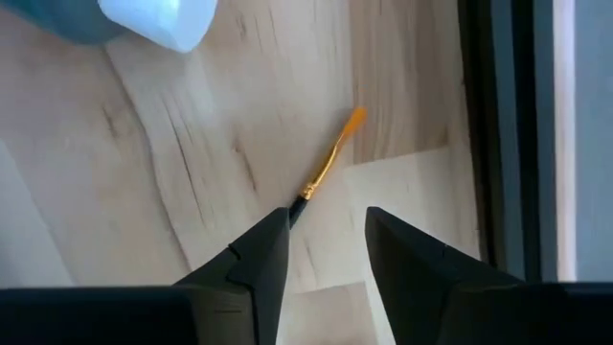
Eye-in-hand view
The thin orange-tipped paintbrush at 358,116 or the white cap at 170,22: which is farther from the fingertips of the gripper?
the white cap
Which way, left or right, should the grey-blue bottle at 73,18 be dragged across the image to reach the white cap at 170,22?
right
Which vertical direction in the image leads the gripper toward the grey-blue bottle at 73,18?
up
